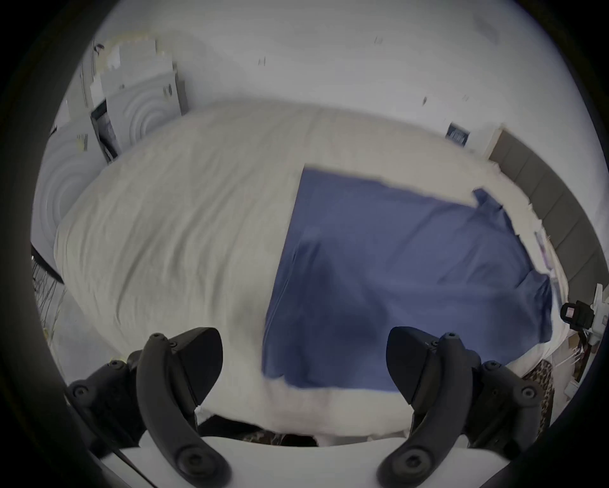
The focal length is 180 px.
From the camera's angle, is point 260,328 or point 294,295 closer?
point 260,328

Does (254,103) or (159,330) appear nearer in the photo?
(159,330)

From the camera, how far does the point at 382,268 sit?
205mm

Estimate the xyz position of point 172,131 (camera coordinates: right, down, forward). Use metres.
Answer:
(-0.561, -0.478, 0.521)

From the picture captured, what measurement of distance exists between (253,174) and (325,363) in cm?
30.8

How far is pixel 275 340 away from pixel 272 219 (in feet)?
0.507

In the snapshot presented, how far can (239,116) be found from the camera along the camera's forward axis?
1.852 feet

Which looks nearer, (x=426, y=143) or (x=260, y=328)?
(x=260, y=328)

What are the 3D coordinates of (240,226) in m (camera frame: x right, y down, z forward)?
(-0.087, -0.025, 0.232)

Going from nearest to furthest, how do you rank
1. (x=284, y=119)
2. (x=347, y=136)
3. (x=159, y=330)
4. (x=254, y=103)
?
(x=159, y=330)
(x=347, y=136)
(x=284, y=119)
(x=254, y=103)

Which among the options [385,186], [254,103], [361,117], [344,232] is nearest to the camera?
[344,232]

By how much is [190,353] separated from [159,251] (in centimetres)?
21.5

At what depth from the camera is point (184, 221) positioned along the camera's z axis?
0.231 m

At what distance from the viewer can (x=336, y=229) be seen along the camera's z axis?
0.781 feet

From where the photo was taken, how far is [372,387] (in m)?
0.132

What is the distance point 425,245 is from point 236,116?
2.505 feet

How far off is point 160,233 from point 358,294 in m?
0.293

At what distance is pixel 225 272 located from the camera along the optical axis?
0.634ft

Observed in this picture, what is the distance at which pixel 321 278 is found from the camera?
0.197 m

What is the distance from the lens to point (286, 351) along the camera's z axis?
0.150 meters

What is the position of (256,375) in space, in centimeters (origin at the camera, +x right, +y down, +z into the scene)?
(-4.5, 12.2, 13.5)

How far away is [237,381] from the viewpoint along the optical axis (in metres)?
0.129

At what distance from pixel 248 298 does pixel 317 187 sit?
0.663 ft
